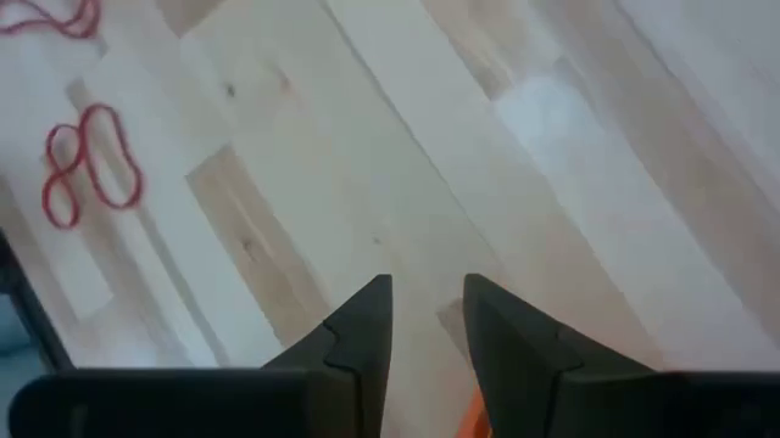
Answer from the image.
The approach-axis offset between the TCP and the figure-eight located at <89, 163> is 16.3 cm.
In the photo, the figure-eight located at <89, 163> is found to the left of the gripper.
